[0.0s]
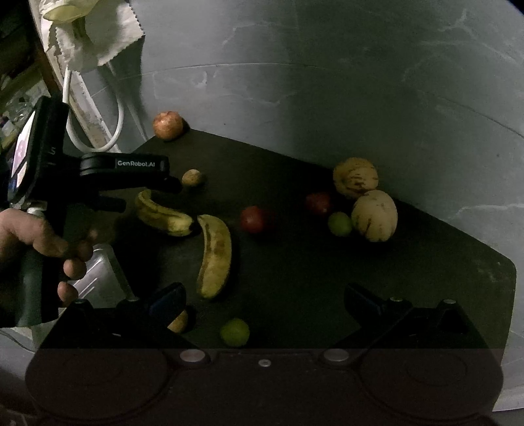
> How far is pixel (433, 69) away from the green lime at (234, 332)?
29.1 cm
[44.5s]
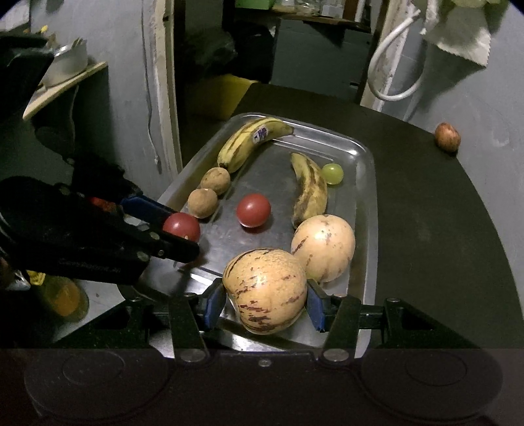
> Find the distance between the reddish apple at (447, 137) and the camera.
38.5 cm
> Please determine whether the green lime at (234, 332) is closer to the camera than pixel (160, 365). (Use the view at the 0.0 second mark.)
no
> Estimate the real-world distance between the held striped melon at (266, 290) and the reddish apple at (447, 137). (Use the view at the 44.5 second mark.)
51.3 cm
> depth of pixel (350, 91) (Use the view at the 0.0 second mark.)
22.2 cm
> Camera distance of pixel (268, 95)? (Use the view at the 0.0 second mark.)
29.6 cm
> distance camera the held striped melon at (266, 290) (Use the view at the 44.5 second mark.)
11.8 cm
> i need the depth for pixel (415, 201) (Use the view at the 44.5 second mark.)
28.7 cm
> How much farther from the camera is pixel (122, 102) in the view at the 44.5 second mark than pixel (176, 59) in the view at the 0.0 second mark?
42.0 cm
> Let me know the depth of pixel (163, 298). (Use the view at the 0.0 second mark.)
10.2 cm
